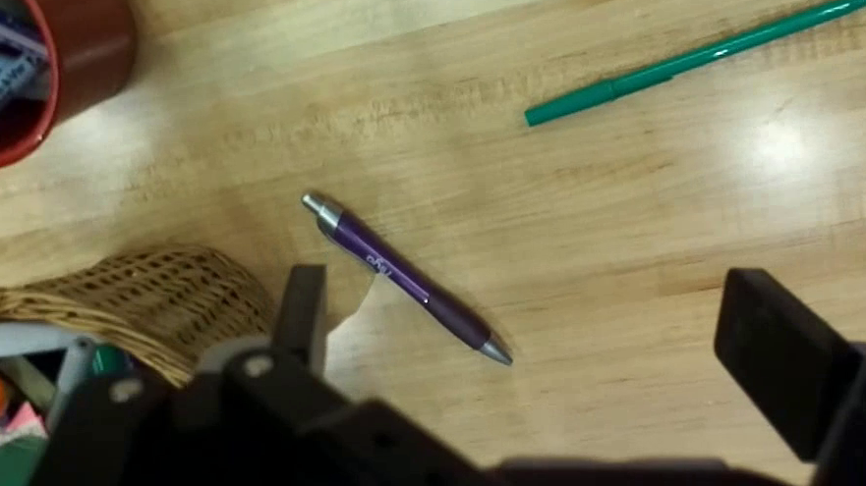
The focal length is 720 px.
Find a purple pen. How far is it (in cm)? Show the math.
Pixel: (407, 278)
Opposite edges: (303, 195), (512, 363)
Size in the image = sqrt((512 - 303)^2 + (363 - 195)^2) = 268 px
Real size: about 13.7 cm
Depth = focal length * real size / size in the image = 720 * 13.7 / 268 = 36.8 cm
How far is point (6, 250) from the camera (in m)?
0.397
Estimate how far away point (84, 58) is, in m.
0.292
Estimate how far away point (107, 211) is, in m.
0.380
